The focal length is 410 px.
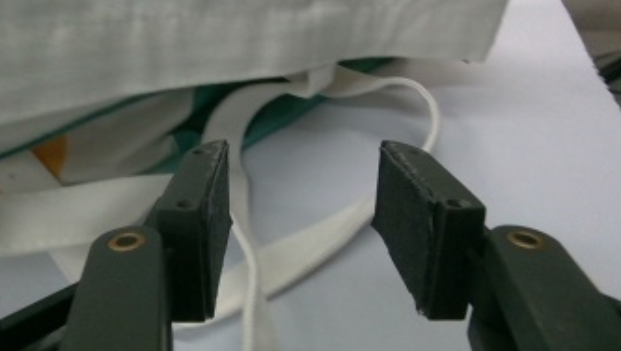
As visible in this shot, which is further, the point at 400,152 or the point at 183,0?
the point at 183,0

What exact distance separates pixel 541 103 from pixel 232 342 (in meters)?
0.218

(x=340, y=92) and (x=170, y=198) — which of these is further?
(x=340, y=92)

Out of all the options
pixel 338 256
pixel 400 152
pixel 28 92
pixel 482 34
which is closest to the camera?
pixel 400 152

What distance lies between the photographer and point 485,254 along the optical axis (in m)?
0.074

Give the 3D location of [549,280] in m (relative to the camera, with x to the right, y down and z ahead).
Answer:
(0.035, 0.016, 0.064)

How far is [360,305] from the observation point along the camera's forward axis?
0.170 metres

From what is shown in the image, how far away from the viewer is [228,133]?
23.1 cm

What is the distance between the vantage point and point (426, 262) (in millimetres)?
80

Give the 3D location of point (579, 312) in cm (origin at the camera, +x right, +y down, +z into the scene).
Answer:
(3.6, 1.8, 5.8)

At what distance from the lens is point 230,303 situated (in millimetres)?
171

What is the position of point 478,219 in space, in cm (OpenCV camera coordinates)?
(3.0, 0.8, 7.6)

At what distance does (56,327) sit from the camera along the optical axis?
63 millimetres

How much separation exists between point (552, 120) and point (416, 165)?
0.186 metres

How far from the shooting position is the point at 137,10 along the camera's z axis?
15.1cm

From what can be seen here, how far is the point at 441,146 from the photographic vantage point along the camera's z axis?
0.761ft

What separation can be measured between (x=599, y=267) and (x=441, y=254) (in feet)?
0.445

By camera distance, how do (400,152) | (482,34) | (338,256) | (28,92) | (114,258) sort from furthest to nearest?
(482,34), (338,256), (28,92), (400,152), (114,258)

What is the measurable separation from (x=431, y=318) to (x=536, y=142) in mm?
180

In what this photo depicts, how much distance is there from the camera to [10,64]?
0.137 meters

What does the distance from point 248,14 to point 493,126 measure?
153 millimetres
